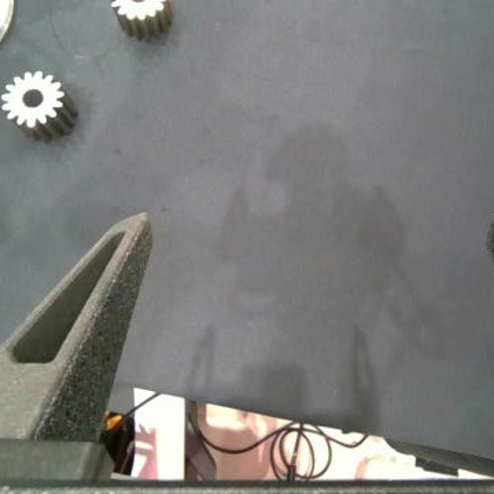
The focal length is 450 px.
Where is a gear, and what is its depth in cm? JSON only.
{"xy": [40, 104], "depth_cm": 30.7}
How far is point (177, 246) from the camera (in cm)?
31.6
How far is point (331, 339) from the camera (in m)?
0.31
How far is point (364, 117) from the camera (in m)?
0.34
